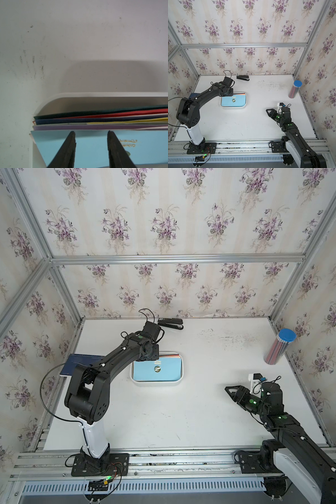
Looking at the image, how far left or right of the fingertips is the sealed envelopes @ <120, 116>? Answer: 3.6 centimeters right.
How far does the arm still need to advance before the fingertips are even with the sealed envelopes @ <120, 116>? Answer: About 3.0 centimeters.
Which ways, and how much each, should the gripper shift so its fingertips land on the light blue envelope @ <149, 147>? Answer: 7.7 centimeters right, 4.4 centimeters down, 1.6 centimeters forward.
